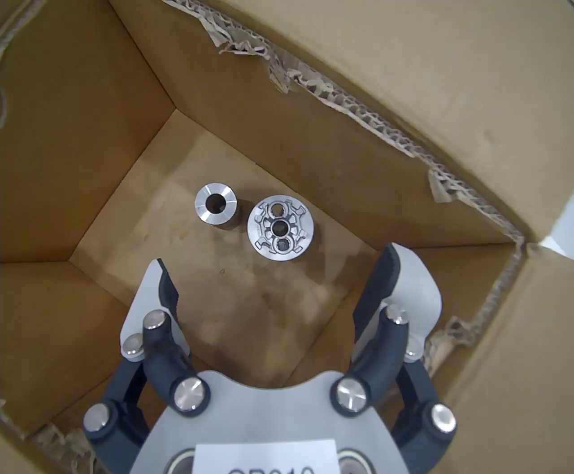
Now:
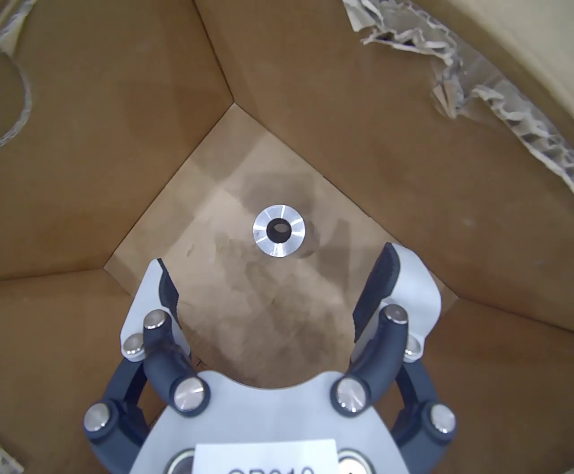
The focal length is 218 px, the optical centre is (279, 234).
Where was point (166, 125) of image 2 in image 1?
[116, 127]
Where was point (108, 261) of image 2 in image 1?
[73, 253]
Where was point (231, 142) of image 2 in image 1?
[176, 141]
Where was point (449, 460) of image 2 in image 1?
hidden
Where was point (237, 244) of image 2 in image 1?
[188, 225]
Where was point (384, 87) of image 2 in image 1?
[250, 80]
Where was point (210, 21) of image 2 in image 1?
[143, 46]
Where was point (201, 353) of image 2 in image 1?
hidden
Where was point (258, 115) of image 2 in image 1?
[195, 117]
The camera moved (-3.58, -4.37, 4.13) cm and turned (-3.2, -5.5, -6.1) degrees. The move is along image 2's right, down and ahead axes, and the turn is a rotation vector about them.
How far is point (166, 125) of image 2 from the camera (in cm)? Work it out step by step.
In image 1: (116, 127)
Lens distortion: too large to triangulate
Depth ≈ 16.6 cm
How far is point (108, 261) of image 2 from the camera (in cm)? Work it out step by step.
In image 1: (73, 253)
Lens distortion: too large to triangulate
Depth ≈ 22.1 cm
